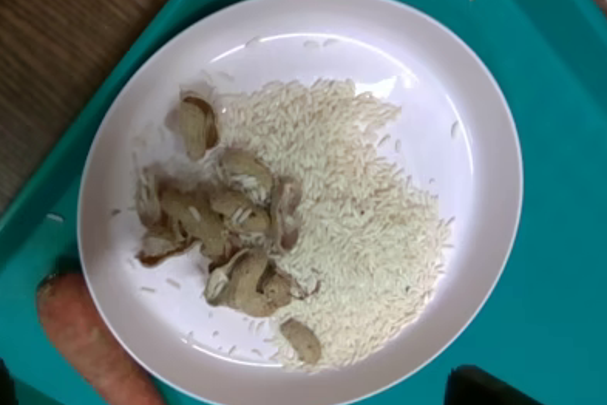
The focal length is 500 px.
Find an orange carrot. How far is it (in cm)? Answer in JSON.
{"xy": [79, 334], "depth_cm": 20.3}
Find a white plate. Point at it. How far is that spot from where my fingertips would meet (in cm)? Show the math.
Where the fingertips would meet: pixel (226, 384), depth ≈ 9.5 cm
White plate: pixel (340, 34), depth ≈ 19.7 cm
Ahead = object depth − fingertip depth = 19.7 − 9.5 = 10.2 cm
Right of the fingertips ≈ 4.4 cm
Down from the fingertips ≈ -10.1 cm
Straight-line distance = √(ahead² + right² + down²) = √(10.2² + 4.4² + (-10.1)²) = 15.0 cm
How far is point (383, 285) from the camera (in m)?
0.233
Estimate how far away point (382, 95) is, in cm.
20.8
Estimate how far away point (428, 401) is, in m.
0.274
